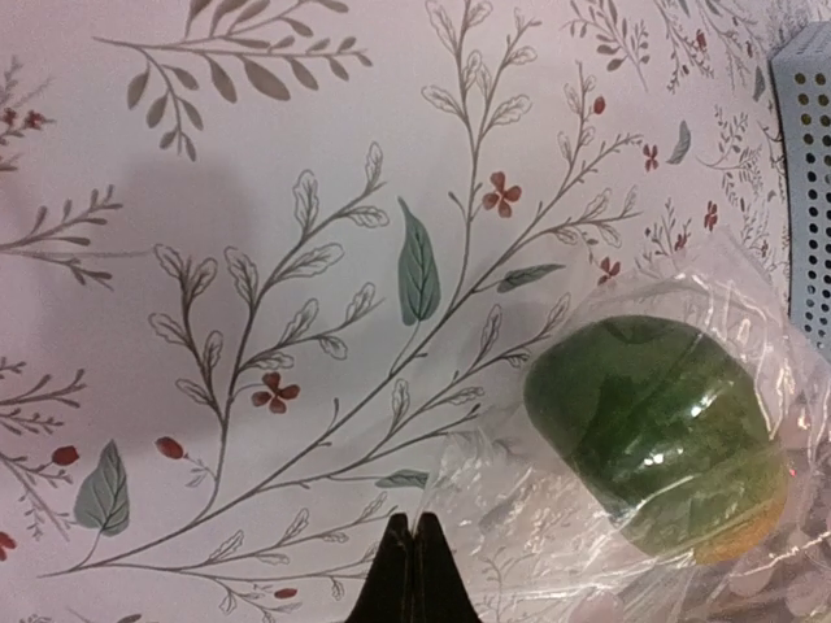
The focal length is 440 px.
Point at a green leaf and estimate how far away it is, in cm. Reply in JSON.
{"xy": [420, 291], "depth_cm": 12.5}
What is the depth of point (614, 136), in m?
0.147
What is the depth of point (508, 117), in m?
0.125
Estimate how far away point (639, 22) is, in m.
0.142
